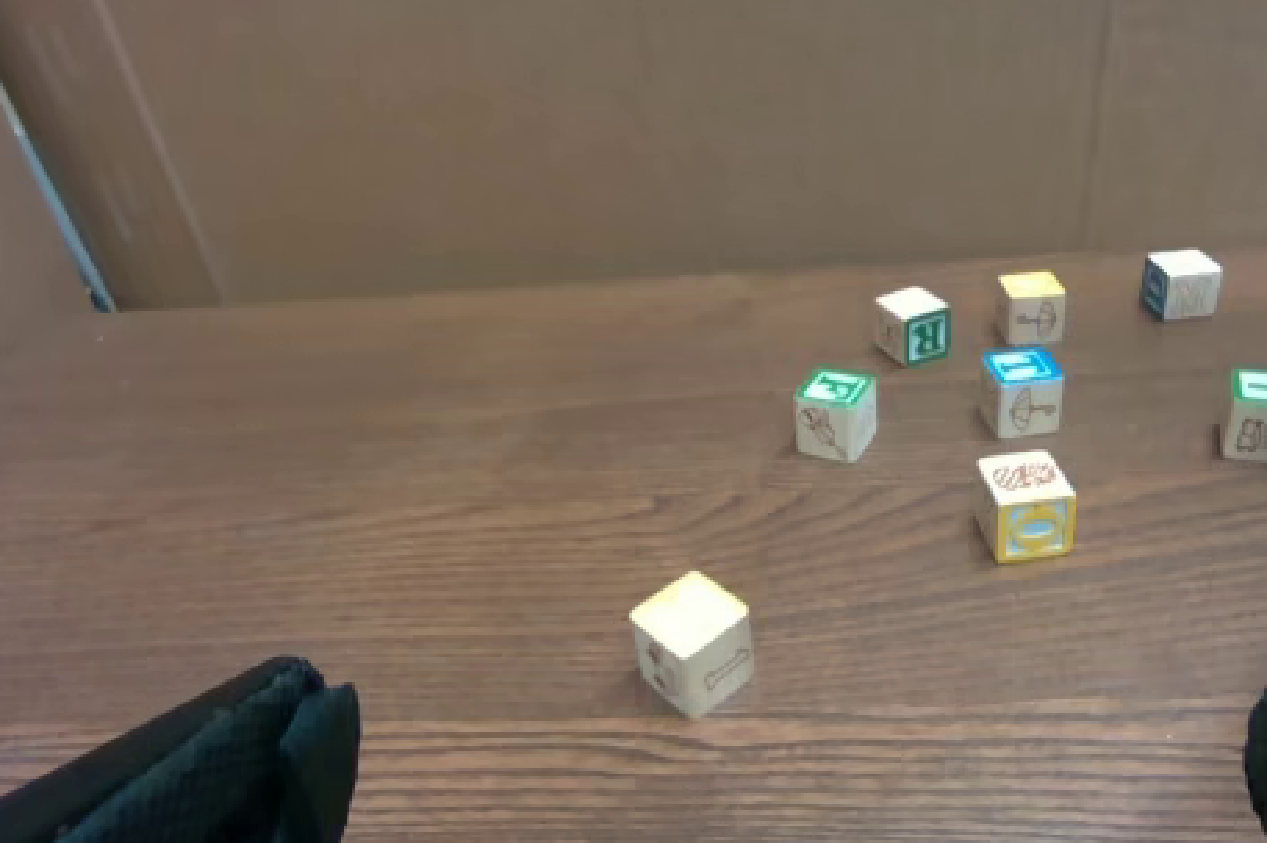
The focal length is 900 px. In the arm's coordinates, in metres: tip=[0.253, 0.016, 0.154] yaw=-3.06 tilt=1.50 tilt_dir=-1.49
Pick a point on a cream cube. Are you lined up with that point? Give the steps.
Cream cube: at (691, 622)
Spot straight below the gripper: below the image
Offset right in the image ≈ -0.035 m
Offset up in the image ≈ 0.153 m
Image right, in the arm's axes = (cos(yaw), sin(yaw)) = (cos(-3.06), sin(-3.06)) = (-0.997, -0.082)
Image up, in the arm's axes = (-sin(yaw), cos(yaw)) = (0.082, -0.997)
Move = offset right × image right + offset up × image up = -0.035 × (-0.997, -0.082) + 0.153 × (0.082, -0.997) = (0.047, -0.150) m
New position = tip + move = (0.253, 0.016) + (0.047, -0.150) = (0.300, -0.134) m
Distance to move = √(0.047² + (-0.150)²) = 0.157 m
Lined up (within 0.02 m)? 0.157 ≥ 0.02, so no
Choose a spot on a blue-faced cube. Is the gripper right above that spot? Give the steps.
Blue-faced cube: at (1024, 375)
Spot straight below the gripper: below the image
Offset right in the image ≈ 0.110 m
Offset up in the image ≈ 0.298 m
Image right, in the arm's axes = (cos(yaw), sin(yaw)) = (cos(-3.06), sin(-3.06)) = (-0.997, -0.082)
Image up, in the arm's axes = (-sin(yaw), cos(yaw)) = (0.082, -0.997)
Move = offset right × image right + offset up × image up = 0.110 × (-0.997, -0.082) + 0.298 × (0.082, -0.997) = (-0.085, -0.306) m
New position = tip + move = (0.253, 0.016) + (-0.085, -0.306) = (0.168, -0.290) m
Distance to move = √((-0.085)² + (-0.306)²) = 0.318 m
Lined up (within 0.02 m)? 0.318 ≥ 0.02, so no
